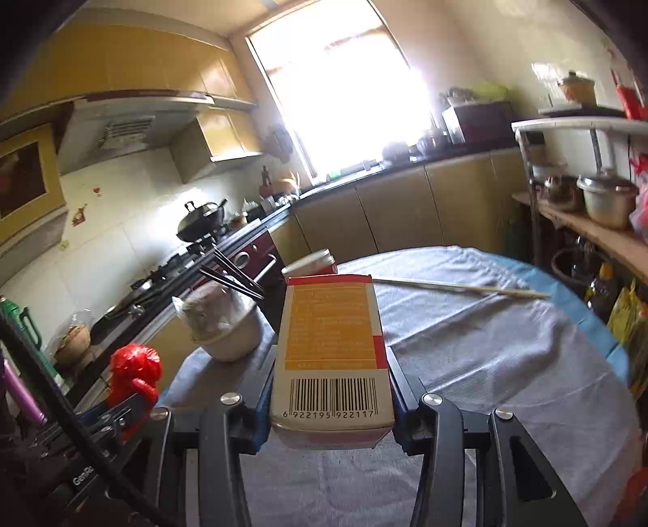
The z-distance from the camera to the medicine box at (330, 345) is four inches.
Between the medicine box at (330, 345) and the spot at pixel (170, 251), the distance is fifty-nine inches.
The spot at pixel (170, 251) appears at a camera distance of forty-nine inches.
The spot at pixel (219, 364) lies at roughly twenty inches from the camera.
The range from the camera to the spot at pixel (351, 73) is fifty-seven inches.
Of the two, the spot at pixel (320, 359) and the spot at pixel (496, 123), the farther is the spot at pixel (496, 123).
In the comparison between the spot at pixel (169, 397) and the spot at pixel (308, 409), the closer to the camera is the spot at pixel (308, 409).
